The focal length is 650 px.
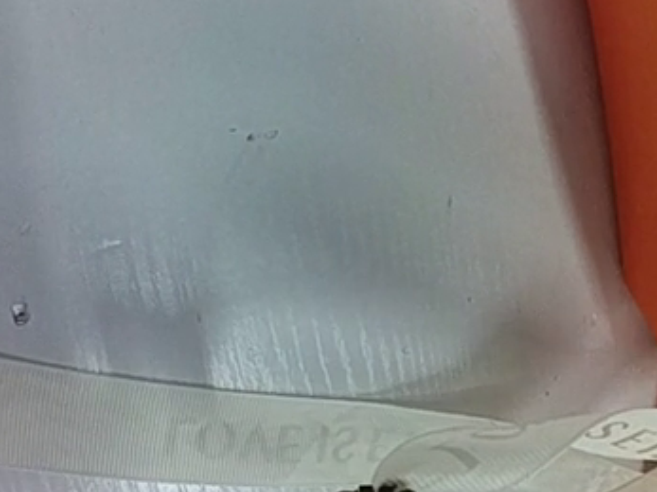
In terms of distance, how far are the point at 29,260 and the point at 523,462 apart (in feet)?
0.493

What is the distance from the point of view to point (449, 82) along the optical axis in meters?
0.165

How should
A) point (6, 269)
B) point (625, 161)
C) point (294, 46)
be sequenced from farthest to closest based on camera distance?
point (625, 161) > point (294, 46) > point (6, 269)

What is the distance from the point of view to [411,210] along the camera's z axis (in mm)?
162

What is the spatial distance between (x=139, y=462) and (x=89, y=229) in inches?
2.02

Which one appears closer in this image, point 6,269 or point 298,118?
point 6,269

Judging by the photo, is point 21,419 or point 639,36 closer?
point 21,419

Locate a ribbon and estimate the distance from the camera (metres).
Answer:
(171, 434), 0.136 metres

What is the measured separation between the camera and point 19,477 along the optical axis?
4.71 inches

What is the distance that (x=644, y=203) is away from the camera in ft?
0.588

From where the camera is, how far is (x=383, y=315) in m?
0.161

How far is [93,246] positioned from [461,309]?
0.098m

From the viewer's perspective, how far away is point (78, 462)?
0.126m

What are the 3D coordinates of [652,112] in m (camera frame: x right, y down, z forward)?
(0.090, -0.036, 0.162)

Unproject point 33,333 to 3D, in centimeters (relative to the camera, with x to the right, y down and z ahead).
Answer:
(-5.9, 1.8, 12.0)

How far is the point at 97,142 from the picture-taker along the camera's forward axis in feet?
0.403

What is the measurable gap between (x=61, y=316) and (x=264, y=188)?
5.2cm

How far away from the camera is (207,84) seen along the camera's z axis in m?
0.133
